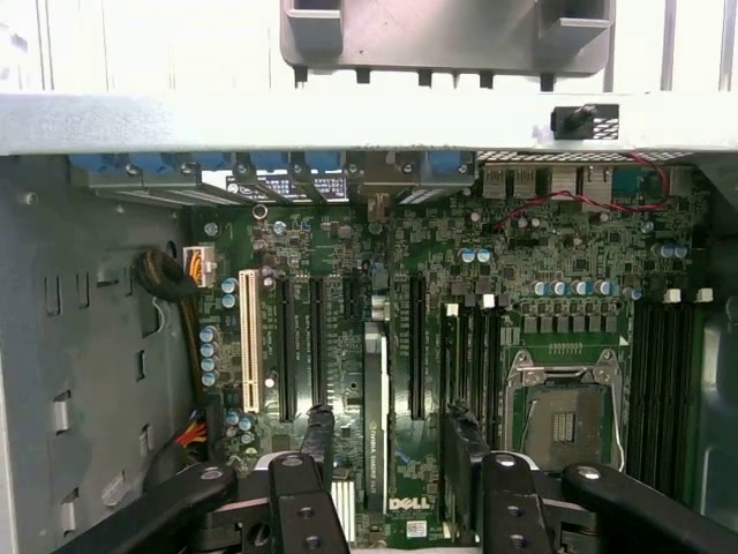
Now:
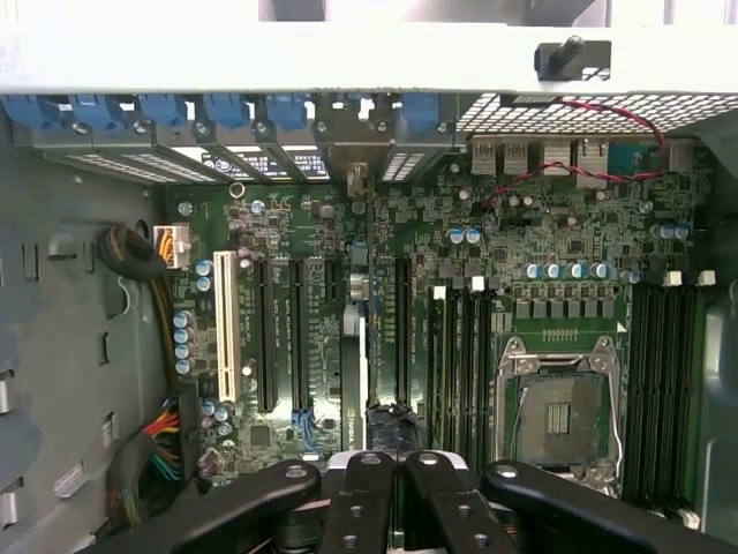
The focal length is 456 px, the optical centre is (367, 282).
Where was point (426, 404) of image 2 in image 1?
[438, 414]
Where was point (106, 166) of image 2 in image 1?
[146, 197]
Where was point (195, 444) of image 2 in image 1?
[220, 453]
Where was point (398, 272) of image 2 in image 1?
[412, 290]
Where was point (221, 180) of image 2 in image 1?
[246, 203]
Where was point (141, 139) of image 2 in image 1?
[187, 179]
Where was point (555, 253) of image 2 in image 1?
[561, 271]
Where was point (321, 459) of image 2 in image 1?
[340, 466]
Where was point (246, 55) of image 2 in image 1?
[295, 118]
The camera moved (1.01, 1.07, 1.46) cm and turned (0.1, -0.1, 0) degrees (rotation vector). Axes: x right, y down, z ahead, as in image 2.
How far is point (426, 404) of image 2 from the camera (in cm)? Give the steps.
Match in image 1: (438, 414)
Lens distortion: small
With the camera's turn undone = (438, 414) rotated by (-0.1, 0.1, 0) degrees = (439, 415)
Disparity in x = 439 - 426 = 13 px
Pixels from centre = 439 - 367 = 72 px
Depth = (focal length · move right - pixels from centre · move ahead) / disparity = (456 · 1.01 - 72 · 1.46) / 13 = (460.56 - 105.12) / 13 = 355.44 / 13 = 27.3 cm
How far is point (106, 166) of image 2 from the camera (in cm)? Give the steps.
Match in image 1: (146, 197)
Lens distortion: small
With the camera's turn undone = (146, 197) rotated by (-0.1, 0.1, 0) degrees = (147, 198)
Disparity in x = 147 - 106 = 41 px
Pixels from centre = 147 - 367 = -220 px
Depth = (focal length · move right - pixels from centre · move ahead) / disparity = (456 · 1.01 - (-220) · 1.46) / 41 = (460.56 - (-321.2)) / 41 = 781.76 / 41 = 19.1 cm
